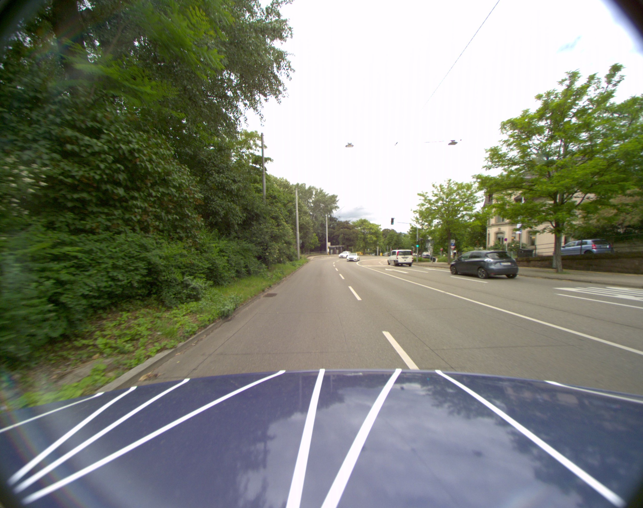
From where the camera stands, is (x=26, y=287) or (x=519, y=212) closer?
(x=26, y=287)

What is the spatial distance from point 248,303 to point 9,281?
192 inches

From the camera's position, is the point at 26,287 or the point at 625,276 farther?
the point at 625,276

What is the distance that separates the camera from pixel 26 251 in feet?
9.93

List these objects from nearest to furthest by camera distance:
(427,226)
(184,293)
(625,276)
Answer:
(184,293)
(625,276)
(427,226)

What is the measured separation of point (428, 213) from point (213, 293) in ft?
74.1

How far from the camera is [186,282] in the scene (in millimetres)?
5800

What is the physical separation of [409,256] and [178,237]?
2239cm

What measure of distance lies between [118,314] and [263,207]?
8.79 meters

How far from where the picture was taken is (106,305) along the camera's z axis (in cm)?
388

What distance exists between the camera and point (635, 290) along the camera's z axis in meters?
8.06

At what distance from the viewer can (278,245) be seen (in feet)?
48.2

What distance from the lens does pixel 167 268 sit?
5.13 meters

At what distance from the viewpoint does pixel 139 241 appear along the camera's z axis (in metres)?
5.13

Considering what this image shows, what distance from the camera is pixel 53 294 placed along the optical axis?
310cm

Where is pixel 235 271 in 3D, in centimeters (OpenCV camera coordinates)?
(-345, 61, 888)

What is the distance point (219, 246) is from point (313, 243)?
178ft

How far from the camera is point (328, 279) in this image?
47.0 feet

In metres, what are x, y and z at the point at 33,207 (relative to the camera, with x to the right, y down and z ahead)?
(-4.64, -0.79, 3.61)

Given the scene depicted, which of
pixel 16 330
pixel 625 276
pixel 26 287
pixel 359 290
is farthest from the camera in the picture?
pixel 625 276

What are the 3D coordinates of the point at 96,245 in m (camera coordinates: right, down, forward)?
(-3.85, -0.19, 3.85)

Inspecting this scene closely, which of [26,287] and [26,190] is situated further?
[26,190]

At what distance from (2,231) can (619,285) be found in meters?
17.0
